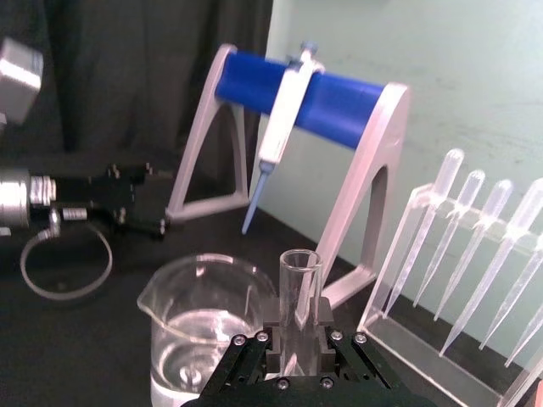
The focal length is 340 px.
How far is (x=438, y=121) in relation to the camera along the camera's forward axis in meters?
0.67

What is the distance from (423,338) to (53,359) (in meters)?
0.40

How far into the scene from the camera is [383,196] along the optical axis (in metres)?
0.40

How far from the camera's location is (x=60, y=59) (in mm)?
648

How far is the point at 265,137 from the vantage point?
0.39 metres

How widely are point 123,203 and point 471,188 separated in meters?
0.35

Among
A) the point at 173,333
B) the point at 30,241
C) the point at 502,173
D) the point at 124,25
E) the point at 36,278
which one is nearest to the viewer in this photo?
the point at 173,333

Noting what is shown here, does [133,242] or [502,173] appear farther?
[502,173]

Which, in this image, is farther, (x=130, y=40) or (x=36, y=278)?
(x=130, y=40)

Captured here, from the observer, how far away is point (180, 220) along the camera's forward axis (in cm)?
56.3

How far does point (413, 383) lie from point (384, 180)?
0.22 metres

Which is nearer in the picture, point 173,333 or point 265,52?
point 173,333

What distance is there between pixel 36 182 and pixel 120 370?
20.4 centimetres

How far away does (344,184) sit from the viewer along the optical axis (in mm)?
348

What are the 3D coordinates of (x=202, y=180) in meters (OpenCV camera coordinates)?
(-0.150, -0.052, 0.728)

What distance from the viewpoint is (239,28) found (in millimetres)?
814

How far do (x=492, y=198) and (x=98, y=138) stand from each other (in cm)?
77.3

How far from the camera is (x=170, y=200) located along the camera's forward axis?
56.5 centimetres

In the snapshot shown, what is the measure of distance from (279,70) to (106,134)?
1.735 feet

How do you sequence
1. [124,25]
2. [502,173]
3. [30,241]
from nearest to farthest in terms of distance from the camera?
[30,241] < [502,173] < [124,25]

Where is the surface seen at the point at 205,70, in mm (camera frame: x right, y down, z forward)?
(-161, -330, 823)

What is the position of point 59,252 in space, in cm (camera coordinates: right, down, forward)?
(-27.9, 6.4, 43.7)

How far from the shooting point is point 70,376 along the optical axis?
0.30 metres
